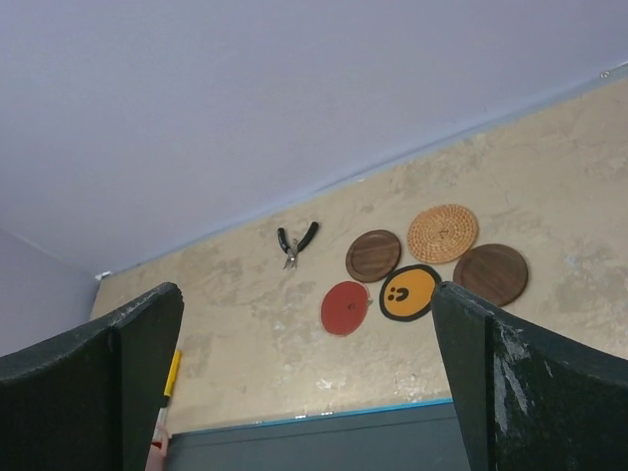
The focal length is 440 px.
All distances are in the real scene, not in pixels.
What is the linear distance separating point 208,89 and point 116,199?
33.7cm

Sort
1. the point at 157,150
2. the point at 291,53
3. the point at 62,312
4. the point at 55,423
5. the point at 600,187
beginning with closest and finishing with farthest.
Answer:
the point at 55,423 < the point at 600,187 < the point at 291,53 < the point at 157,150 < the point at 62,312

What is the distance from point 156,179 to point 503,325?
31.47 inches

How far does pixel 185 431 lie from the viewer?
0.671 meters

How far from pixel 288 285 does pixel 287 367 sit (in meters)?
0.139

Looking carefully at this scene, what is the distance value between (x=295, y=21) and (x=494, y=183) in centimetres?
35.4

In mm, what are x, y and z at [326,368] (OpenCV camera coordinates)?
(17, 186, 603)

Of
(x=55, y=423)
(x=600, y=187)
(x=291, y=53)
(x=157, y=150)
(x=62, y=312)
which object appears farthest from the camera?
(x=62, y=312)

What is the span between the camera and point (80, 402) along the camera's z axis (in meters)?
0.083

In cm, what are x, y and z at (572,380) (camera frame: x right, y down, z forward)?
(4.2, 2.4, 7.0)

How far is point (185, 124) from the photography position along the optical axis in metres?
0.713

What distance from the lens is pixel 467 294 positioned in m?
0.126

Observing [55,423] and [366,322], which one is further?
[366,322]

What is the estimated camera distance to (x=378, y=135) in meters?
0.726

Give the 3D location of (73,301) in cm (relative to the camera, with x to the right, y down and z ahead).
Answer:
(-57.3, 15.7, 102.0)

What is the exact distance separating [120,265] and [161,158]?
1.275 ft

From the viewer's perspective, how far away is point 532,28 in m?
0.584

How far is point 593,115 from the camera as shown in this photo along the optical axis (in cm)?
59.7

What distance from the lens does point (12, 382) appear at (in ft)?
0.214

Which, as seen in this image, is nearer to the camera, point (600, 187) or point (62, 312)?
point (600, 187)

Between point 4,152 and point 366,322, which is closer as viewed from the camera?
point 366,322

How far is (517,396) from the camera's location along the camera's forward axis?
0.089m

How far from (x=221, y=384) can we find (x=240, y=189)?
354 mm
